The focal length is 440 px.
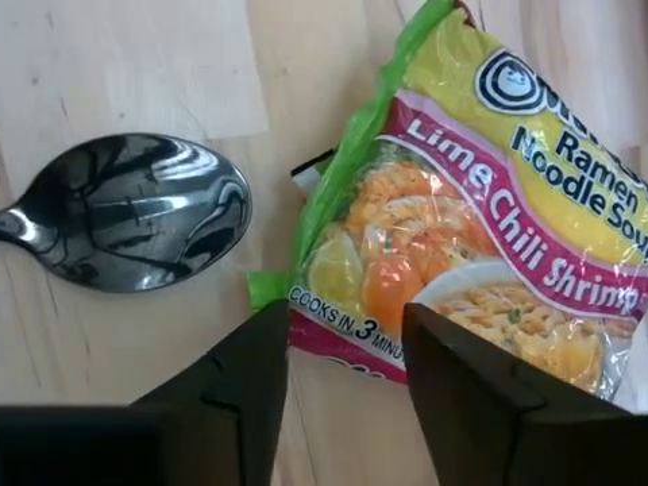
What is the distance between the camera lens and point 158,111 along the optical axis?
120 mm

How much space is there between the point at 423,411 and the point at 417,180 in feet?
0.204

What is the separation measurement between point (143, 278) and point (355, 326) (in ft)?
0.178

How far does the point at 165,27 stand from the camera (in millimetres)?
122

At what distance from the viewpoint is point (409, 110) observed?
130 millimetres

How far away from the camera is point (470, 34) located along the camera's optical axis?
0.455 ft

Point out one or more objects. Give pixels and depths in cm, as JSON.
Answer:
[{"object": "dark metal spoon", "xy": [131, 215], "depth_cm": 10.0}]

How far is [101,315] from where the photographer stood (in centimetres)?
11.1

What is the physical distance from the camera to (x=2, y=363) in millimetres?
101

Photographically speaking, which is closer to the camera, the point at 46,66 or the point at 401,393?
the point at 46,66

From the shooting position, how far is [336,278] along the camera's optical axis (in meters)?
0.114

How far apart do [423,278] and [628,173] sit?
87 millimetres

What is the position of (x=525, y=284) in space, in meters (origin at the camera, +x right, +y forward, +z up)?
(0.060, 0.133, -0.012)

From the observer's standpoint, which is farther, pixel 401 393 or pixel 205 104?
pixel 401 393

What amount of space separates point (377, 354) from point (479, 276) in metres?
0.038

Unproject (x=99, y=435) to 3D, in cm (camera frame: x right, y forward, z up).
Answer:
(-1.7, 3.3, -1.5)

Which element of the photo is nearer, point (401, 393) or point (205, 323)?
point (205, 323)

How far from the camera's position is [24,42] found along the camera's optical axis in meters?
0.105
